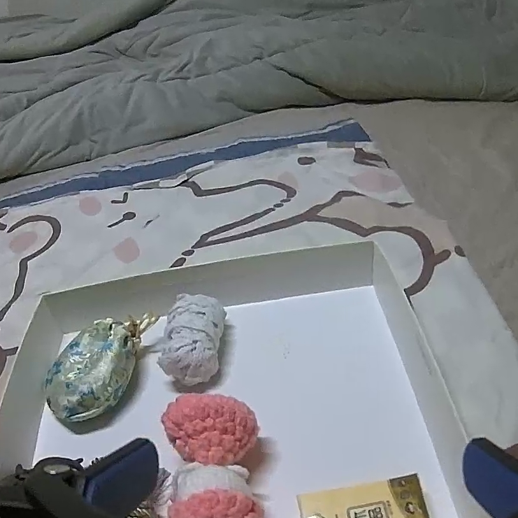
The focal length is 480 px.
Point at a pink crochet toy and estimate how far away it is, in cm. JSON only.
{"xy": [207, 427], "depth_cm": 27.9}
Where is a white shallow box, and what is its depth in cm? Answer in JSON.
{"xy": [323, 350], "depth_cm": 39.2}
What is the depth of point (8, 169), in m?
0.690
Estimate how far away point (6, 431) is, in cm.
29.9
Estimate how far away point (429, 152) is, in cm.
66.2
